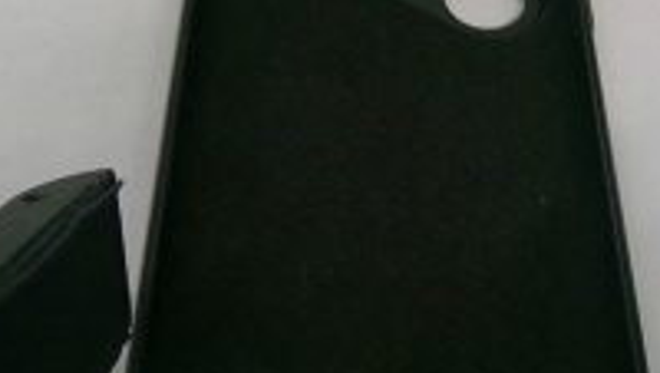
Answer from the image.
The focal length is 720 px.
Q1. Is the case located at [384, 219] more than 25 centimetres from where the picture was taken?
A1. No

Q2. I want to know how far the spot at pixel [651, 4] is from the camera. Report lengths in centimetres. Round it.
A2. 15 centimetres

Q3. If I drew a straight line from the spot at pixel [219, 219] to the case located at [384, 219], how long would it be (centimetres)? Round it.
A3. 3 centimetres

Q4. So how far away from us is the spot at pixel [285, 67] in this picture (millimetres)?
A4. 144 millimetres

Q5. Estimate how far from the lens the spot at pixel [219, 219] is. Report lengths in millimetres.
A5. 130 millimetres

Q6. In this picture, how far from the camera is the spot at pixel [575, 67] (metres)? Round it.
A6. 0.14 metres

